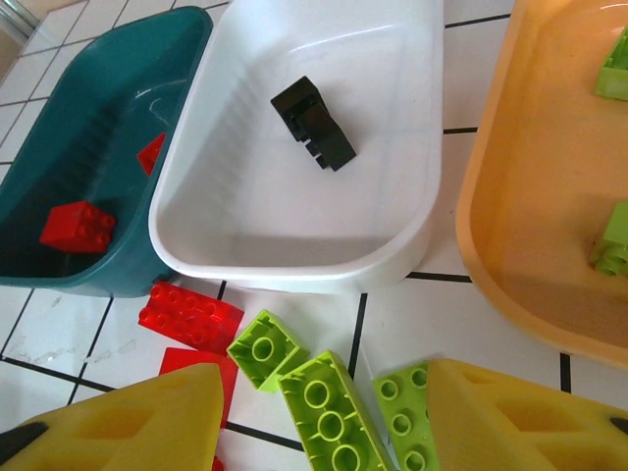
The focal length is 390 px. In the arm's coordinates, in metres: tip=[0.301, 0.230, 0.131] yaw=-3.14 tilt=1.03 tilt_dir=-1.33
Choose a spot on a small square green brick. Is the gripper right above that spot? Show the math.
Small square green brick: at (402, 390)
Where the gripper would land: (404, 419)
Gap right in the image: about 0.000 m
Gap up in the image: about 0.013 m
Image right, in the arm's axes = (cos(yaw), sin(yaw)) = (cos(-3.14), sin(-3.14)) = (-1.000, -0.002)
Image up, in the arm's axes = (-sin(yaw), cos(yaw)) = (0.002, -1.000)
Move = gap right * image right + gap up * image up = 0.000 * (-1.000, -0.002) + 0.013 * (0.002, -1.000) = (0.000, -0.013) m
Target = tip + move = (0.301, 0.230) + (0.000, -0.013) = (0.301, 0.217) m
Distance to move = sqrt(0.000^2 + (-0.013)^2) = 0.013 m
Lined up (within 0.02 m)? 0.013 < 0.02, so yes
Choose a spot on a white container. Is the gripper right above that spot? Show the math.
White container: at (247, 211)
Where the gripper would land: (404, 419)
Gap right in the image: about -0.097 m
Gap up in the image: about 0.142 m
Image right, in the arm's axes = (cos(yaw), sin(yaw)) = (cos(-3.14), sin(-3.14)) = (-1.000, -0.002)
Image up, in the arm's axes = (-sin(yaw), cos(yaw)) = (0.002, -1.000)
Move = gap right * image right + gap up * image up = -0.097 * (-1.000, -0.002) + 0.142 * (0.002, -1.000) = (0.097, -0.142) m
Target = tip + move = (0.301, 0.230) + (0.097, -0.142) = (0.398, 0.088) m
Distance to move = sqrt(0.097^2 + (-0.142)^2) = 0.172 m
Lined up (within 0.02 m)? 0.172 >= 0.02, so no
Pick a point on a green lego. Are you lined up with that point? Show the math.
Green lego: at (337, 431)
Where the gripper would land: (404, 419)
Gap right in the image: about -0.032 m
Gap up in the image: about -0.004 m
Image right, in the arm's axes = (cos(yaw), sin(yaw)) = (cos(-3.14), sin(-3.14)) = (-1.000, -0.002)
Image up, in the arm's axes = (-sin(yaw), cos(yaw)) = (0.002, -1.000)
Move = gap right * image right + gap up * image up = -0.032 * (-1.000, -0.002) + (-0.004) * (0.002, -1.000) = (0.032, 0.004) m
Target = tip + move = (0.301, 0.230) + (0.032, 0.004) = (0.333, 0.234) m
Distance to move = sqrt(0.032^2 + 0.004^2) = 0.032 m
Lined up (within 0.02 m)? 0.032 >= 0.02, so no
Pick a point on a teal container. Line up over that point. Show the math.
Teal container: at (121, 93)
Where the gripper would land: (404, 419)
Gap right in the image: about -0.240 m
Gap up in the image: about 0.303 m
Image right, in the arm's axes = (cos(yaw), sin(yaw)) = (cos(-3.14), sin(-3.14)) = (-1.000, -0.002)
Image up, in the arm's axes = (-sin(yaw), cos(yaw)) = (0.002, -1.000)
Move = gap right * image right + gap up * image up = -0.240 * (-1.000, -0.002) + 0.303 * (0.002, -1.000) = (0.241, -0.303) m
Target = tip + move = (0.301, 0.230) + (0.241, -0.303) = (0.542, -0.073) m
Distance to move = sqrt(0.241^2 + (-0.303)^2) = 0.387 m
Lined up to begin with (within 0.02 m)? 0.387 >= 0.02, so no
